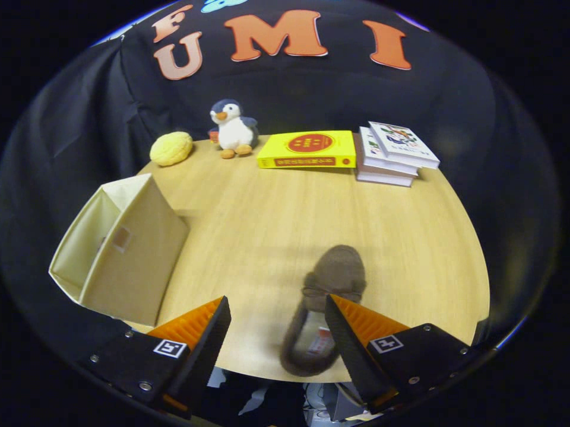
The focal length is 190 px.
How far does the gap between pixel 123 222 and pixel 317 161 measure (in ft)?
1.409

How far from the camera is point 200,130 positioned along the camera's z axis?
85.8cm

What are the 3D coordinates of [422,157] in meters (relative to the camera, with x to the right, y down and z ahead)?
(0.325, -0.154, 0.357)

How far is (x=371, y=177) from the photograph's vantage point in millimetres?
438

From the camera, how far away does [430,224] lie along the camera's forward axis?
34.4 centimetres

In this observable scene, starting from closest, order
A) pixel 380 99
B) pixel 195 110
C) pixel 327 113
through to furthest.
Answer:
pixel 380 99 → pixel 327 113 → pixel 195 110

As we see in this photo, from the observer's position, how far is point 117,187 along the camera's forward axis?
0.932 ft

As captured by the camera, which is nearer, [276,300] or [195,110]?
[276,300]

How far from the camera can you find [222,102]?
1.589 ft

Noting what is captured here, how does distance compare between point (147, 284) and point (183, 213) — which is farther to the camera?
point (183, 213)

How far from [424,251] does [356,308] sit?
0.969ft

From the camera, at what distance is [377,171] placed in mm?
424

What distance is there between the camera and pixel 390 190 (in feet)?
1.390

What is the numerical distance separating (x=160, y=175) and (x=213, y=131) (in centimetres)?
25.8

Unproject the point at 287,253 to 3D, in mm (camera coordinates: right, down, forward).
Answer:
(4, 81, 337)

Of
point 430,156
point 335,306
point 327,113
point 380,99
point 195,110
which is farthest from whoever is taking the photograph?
point 195,110

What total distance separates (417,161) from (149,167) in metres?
0.917

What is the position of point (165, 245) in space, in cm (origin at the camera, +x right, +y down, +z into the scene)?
(-21.8, 6.5, 30.3)

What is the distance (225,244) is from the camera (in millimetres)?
361

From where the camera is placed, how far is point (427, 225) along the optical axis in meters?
0.343

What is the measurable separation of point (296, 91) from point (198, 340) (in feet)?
2.549

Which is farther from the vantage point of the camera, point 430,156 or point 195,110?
point 195,110

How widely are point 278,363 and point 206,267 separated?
0.759 ft
